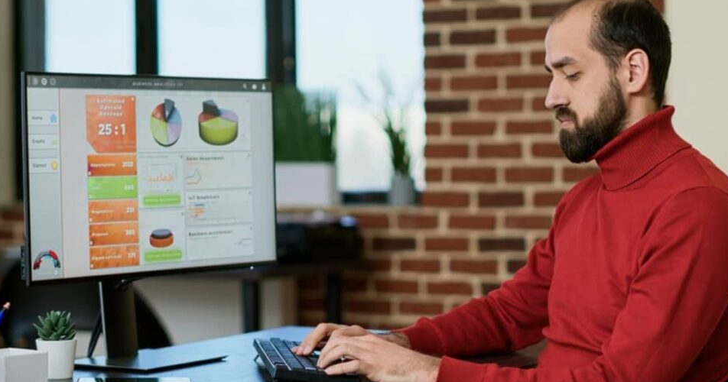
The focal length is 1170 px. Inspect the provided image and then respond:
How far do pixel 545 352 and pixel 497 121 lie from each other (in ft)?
5.79

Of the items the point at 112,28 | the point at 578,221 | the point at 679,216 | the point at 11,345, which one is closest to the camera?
the point at 679,216

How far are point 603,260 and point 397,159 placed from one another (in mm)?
2258

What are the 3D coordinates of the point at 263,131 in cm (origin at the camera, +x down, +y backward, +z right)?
(-11, -223, -19)

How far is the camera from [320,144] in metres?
4.24

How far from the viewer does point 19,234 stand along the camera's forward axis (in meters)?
4.58

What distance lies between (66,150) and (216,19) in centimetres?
265

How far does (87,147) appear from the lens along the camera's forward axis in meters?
2.03

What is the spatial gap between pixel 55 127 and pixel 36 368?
0.42m

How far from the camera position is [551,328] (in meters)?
2.05

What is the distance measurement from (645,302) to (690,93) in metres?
0.73

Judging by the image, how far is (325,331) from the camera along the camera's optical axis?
2.03 meters

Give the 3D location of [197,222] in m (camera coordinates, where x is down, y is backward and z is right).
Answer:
(0.06, -2.16, -0.31)

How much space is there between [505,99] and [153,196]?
1.87 meters

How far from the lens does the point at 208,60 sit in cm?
460

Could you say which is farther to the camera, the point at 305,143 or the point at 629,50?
the point at 305,143

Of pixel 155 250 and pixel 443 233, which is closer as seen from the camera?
pixel 155 250

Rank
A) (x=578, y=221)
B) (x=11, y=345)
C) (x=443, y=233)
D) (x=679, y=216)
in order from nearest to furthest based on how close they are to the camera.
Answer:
(x=679, y=216) → (x=578, y=221) → (x=11, y=345) → (x=443, y=233)

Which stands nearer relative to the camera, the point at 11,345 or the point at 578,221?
the point at 578,221

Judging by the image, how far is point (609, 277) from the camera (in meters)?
1.86

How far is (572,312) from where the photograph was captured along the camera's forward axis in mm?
1965

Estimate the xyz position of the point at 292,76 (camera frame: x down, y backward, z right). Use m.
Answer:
(-0.44, -4.47, -0.27)

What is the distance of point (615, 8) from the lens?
6.28 feet
